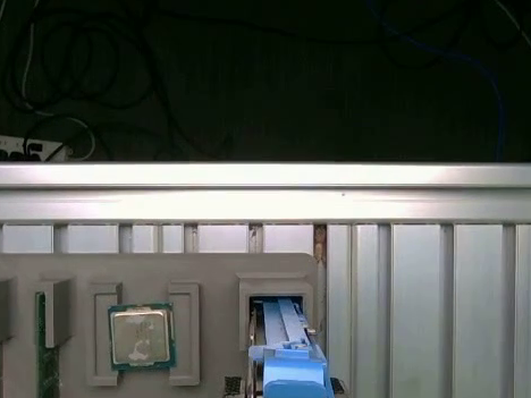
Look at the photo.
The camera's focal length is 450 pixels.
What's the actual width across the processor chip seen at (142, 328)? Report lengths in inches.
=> The processor chip seen at (142, 328): about 1.4in.
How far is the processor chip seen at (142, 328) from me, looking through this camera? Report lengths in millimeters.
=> The depth is 255mm.
